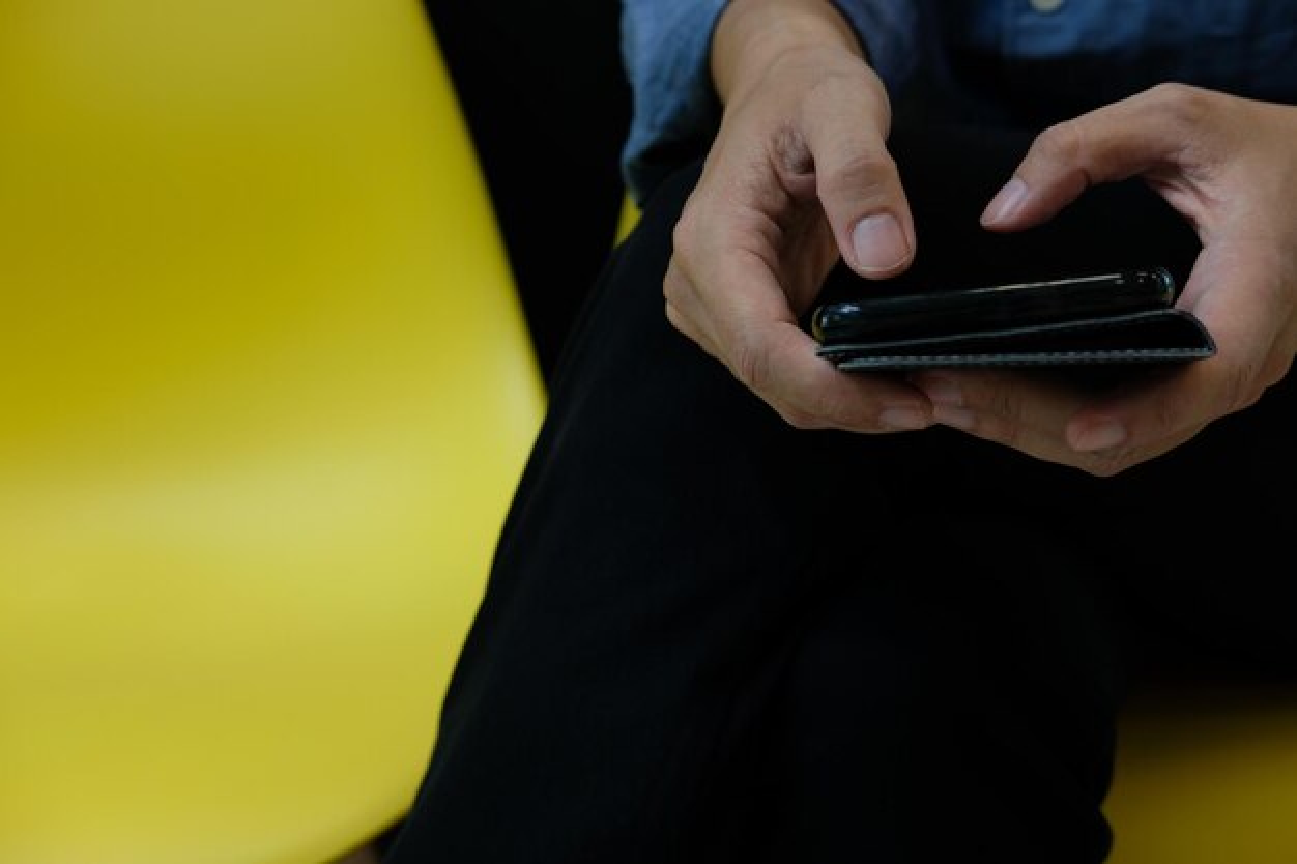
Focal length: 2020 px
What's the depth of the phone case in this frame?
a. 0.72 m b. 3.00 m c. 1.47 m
a
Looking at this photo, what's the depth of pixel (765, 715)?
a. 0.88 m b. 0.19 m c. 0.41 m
a
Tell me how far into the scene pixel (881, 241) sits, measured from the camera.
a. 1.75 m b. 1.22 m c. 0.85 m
c
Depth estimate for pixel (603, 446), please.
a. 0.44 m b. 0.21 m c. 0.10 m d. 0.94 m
d
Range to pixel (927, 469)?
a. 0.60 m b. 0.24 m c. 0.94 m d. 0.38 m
c
